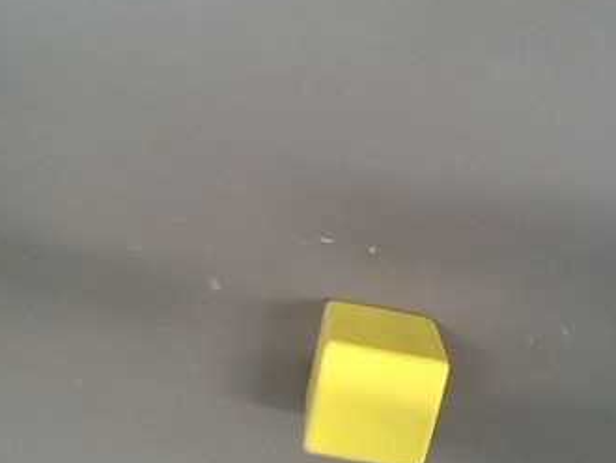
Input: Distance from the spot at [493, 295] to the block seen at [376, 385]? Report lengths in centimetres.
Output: 7.6 cm
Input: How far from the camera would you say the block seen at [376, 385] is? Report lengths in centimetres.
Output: 28.1 cm
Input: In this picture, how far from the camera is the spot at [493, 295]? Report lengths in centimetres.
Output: 32.1 cm
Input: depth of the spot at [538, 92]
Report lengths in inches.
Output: 11.7 in
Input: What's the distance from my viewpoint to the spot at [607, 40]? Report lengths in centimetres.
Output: 29.1 cm
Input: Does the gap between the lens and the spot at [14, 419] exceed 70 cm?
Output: nope
